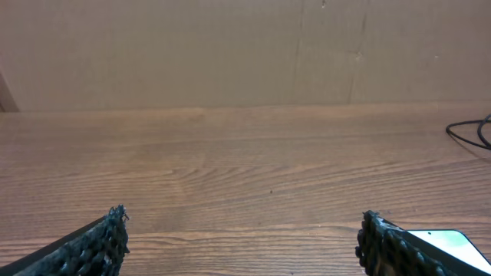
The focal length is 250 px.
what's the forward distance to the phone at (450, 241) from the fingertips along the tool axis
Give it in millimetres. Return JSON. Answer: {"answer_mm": 125}
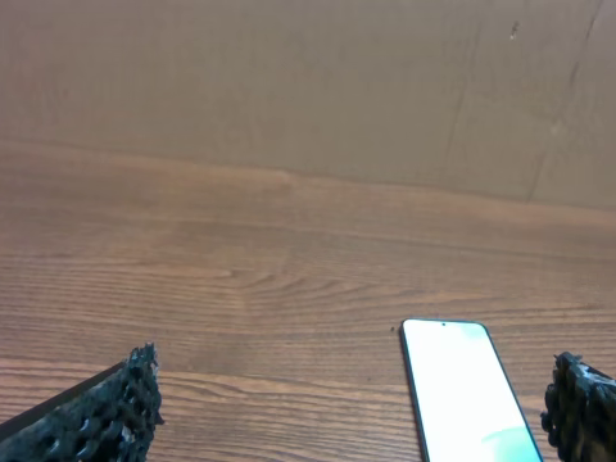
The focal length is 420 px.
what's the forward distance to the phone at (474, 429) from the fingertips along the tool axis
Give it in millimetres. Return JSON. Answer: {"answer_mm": 119}
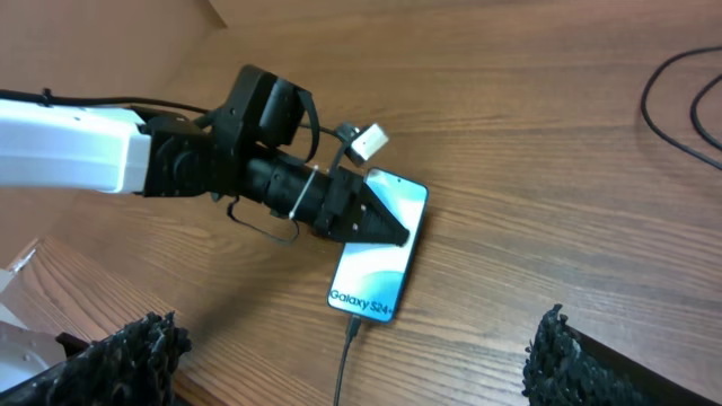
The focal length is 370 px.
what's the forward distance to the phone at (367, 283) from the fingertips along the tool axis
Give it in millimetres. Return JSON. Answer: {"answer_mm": 247}
